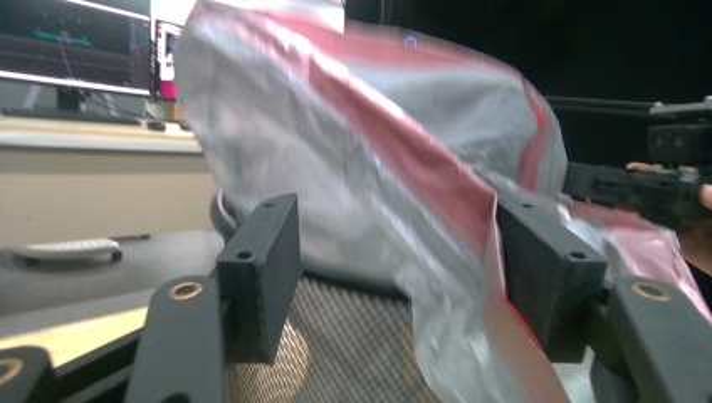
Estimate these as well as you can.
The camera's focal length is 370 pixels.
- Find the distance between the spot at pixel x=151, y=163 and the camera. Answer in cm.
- Roughly 141.8 centimetres.
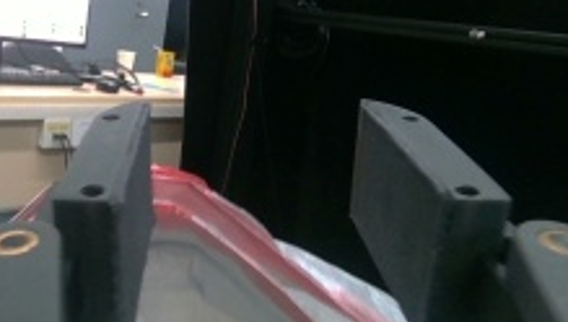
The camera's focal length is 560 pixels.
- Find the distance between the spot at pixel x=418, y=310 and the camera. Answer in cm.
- Roughly 9.9 centimetres.
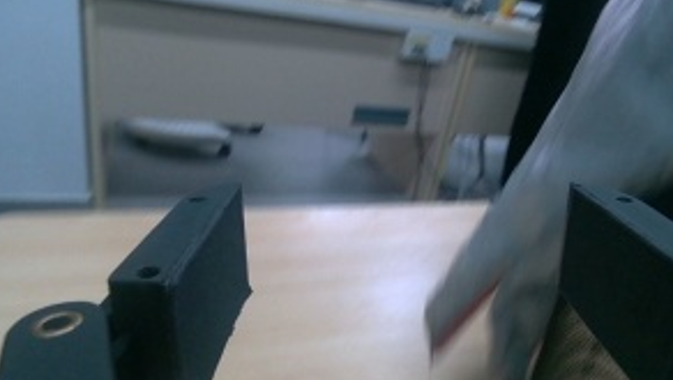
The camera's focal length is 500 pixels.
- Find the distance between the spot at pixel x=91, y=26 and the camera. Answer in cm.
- Roughly 131.1 centimetres.
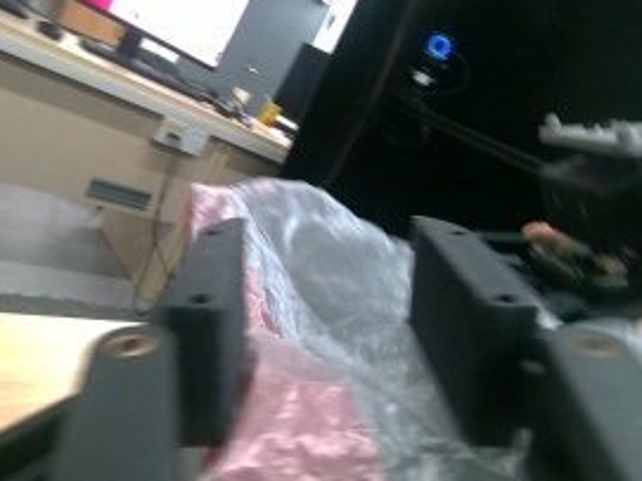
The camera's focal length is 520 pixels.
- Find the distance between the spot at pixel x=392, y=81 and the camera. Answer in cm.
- Roughly 159.3 centimetres.
